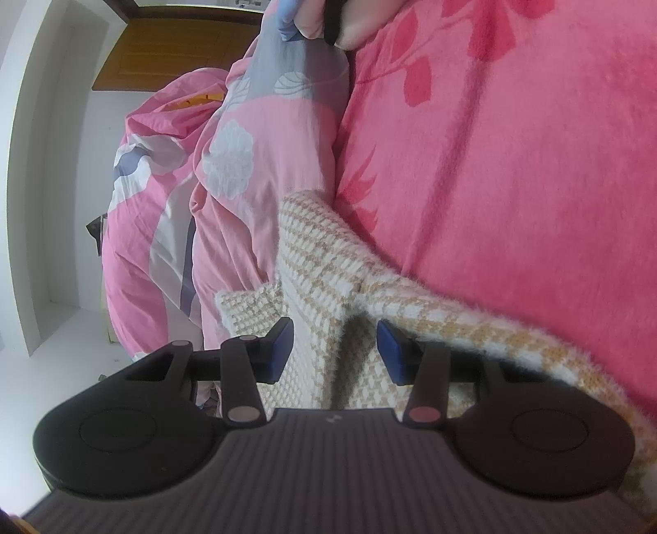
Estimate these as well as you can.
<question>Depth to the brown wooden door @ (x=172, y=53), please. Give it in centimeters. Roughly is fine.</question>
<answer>Maybe 174 cm.</answer>
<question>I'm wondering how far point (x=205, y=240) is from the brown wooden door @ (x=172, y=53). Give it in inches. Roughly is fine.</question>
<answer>It comes to 87 in.</answer>
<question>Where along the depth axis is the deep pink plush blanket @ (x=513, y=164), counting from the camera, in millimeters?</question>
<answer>About 103 mm.</answer>
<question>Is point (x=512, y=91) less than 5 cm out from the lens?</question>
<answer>no</answer>
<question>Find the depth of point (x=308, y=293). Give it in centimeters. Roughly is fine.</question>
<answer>Approximately 17 cm.</answer>
